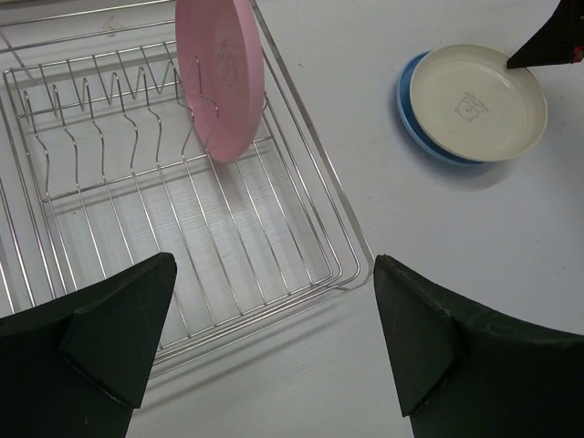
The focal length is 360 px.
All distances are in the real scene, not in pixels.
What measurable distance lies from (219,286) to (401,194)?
281mm

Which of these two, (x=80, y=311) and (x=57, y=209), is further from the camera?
(x=57, y=209)

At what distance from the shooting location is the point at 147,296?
0.404 feet

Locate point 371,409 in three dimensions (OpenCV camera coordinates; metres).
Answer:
(0.102, 0.220, 0.419)

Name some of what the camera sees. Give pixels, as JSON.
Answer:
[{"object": "silver wire dish rack", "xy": [228, 237]}]

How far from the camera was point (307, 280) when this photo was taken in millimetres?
447

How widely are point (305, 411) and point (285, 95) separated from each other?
16.27 inches

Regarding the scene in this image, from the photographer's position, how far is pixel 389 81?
21.95 inches

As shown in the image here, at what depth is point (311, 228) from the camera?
466 millimetres

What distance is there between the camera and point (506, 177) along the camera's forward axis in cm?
55.2

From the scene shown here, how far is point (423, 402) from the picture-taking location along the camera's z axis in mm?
95

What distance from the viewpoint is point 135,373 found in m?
0.12

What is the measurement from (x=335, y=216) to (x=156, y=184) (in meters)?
0.23

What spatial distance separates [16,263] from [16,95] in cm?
20.8

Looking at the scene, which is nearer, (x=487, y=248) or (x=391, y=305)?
(x=391, y=305)

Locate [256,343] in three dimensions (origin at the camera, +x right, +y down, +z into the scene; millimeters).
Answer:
(-33, 140, 414)

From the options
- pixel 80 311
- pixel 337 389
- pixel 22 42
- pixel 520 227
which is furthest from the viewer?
pixel 520 227

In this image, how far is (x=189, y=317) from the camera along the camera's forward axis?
1.336ft
